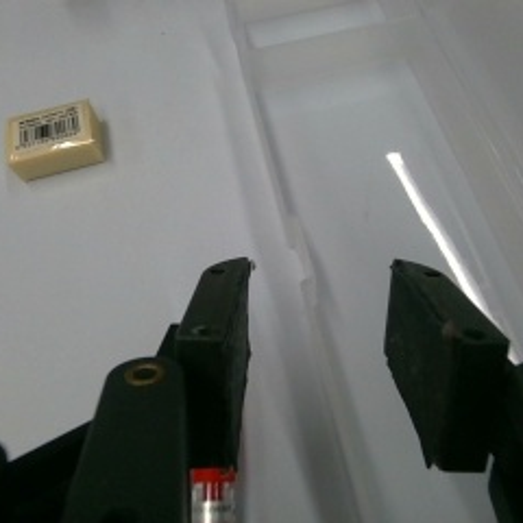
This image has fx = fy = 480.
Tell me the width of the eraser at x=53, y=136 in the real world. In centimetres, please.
3 cm
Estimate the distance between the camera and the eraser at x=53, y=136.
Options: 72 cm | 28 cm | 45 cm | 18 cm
18 cm
